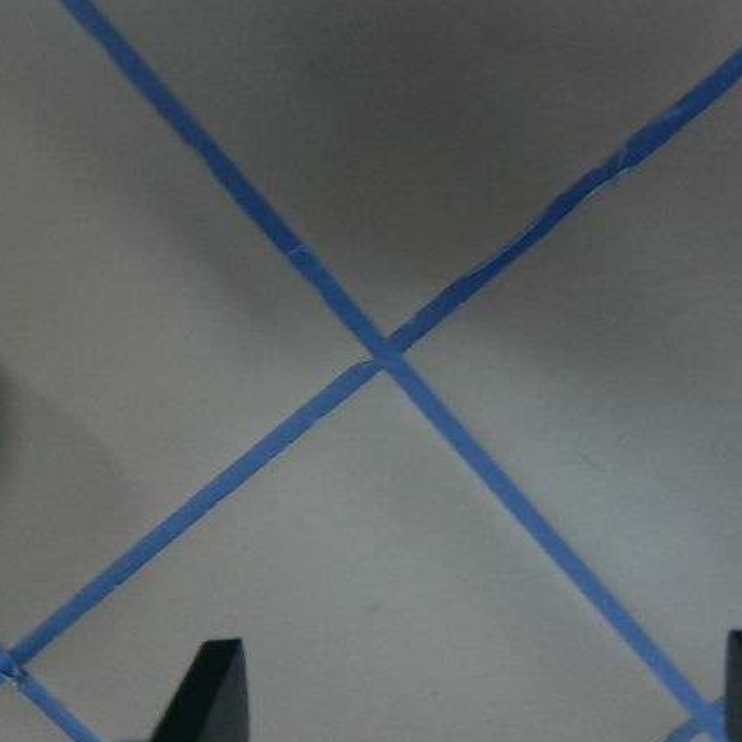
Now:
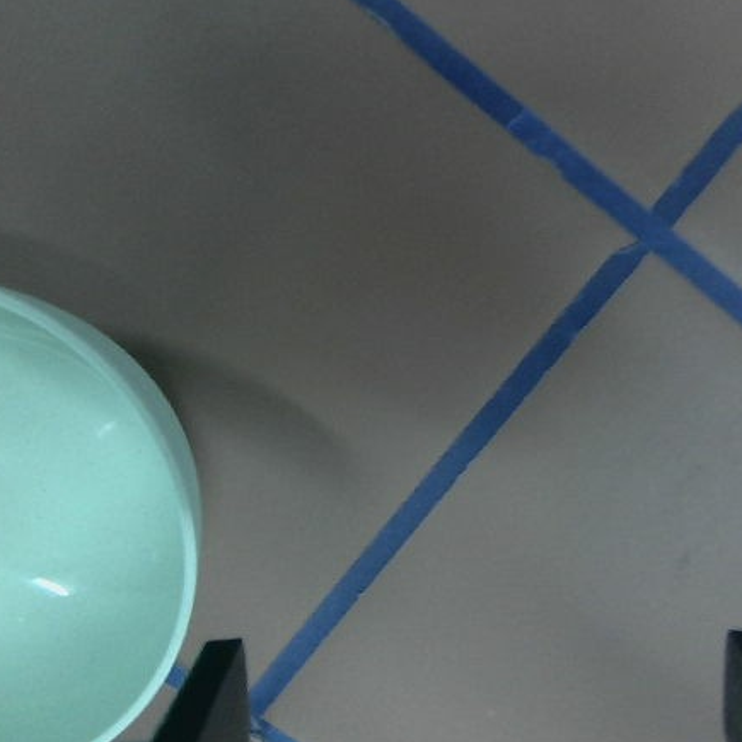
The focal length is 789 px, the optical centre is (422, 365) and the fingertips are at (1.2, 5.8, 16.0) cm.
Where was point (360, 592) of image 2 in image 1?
[117, 584]
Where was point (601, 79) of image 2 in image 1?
[365, 235]
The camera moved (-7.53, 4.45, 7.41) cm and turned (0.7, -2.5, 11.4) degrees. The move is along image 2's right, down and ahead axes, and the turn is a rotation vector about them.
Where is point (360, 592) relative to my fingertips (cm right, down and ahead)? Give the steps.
In image 1: (117, 584)
Lens distortion: small
Without the rotation = (117, 584) rotated by (-0.7, 2.5, -11.4) degrees = (204, 643)
Parallax in x = 204 - 360 = -156 px
Pixels from centre = 204 - 422 = -218 px
Depth = (focal length * move right - pixels from centre * move ahead) / parallax = (789 * (-7.53) - (-218) * 7.41) / (-156) = (-5941.17 - (-1615.38)) / (-156) = -4325.79 / (-156) = 27.7 cm
Right of the camera = (x - centre x) * depth / focal length = (360 - 422) * 27.7 / 789 = -2.2 cm
Down from the camera = (y - centre y) * depth / focal length = (592 - 365) * 27.7 / 789 = 8.0 cm
Offset = (right, down, depth) - fingertips = (-2.2, 8.0, 27.7) - (1.2, 5.8, 16.0) = (-3.4, 2.2, 11.7) cm
Between the fingers? no
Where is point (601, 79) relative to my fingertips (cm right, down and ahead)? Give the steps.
In image 1: (365, 235)
Lens distortion: small
Without the rotation = (365, 235) rotated by (-0.7, 2.5, -11.4) degrees = (376, 256)
Parallax in x = 376 - 601 = -225 px
Pixels from centre = 376 - 422 = -46 px
Depth = (focal length * move right - pixels from centre * move ahead) / parallax = (789 * (-7.53) - (-46) * 7.41) / (-225) = (-5941.17 - (-340.86)) / (-225) = -5600.31 / (-225) = 24.9 cm
Right of the camera = (x - centre x) * depth / focal length = (601 - 422) * 24.9 / 789 = 5.6 cm
Down from the camera = (y - centre y) * depth / focal length = (79 - 365) * 24.9 / 789 = -9.0 cm
Offset = (right, down, depth) - fingertips = (5.6, -9.0, 24.9) - (1.2, 5.8, 16.0) = (4.4, -14.8, 8.9) cm
Between the fingers? no
